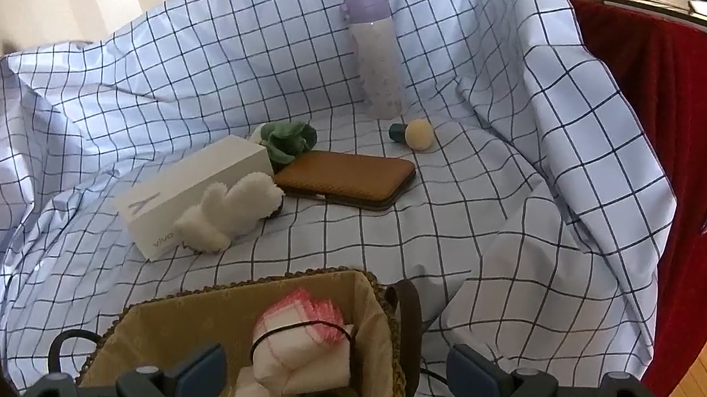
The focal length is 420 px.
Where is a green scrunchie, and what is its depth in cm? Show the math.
Pixel: (287, 141)
Edges: (277, 121), (299, 156)
Apparent size = sqrt((299 - 277)^2 + (156 - 121)^2) = 41 px
True size: about 5.1 cm
Depth = focal length * true size / apparent size = 420 * 5.1 / 41 = 52.2 cm
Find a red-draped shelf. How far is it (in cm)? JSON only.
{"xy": [678, 130], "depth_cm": 24.5}
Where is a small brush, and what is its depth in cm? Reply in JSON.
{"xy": [413, 133], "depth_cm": 47.9}
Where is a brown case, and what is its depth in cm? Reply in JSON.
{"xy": [349, 181], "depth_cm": 42.9}
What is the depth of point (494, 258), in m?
0.324
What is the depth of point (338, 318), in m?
0.328
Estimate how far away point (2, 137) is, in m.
0.471
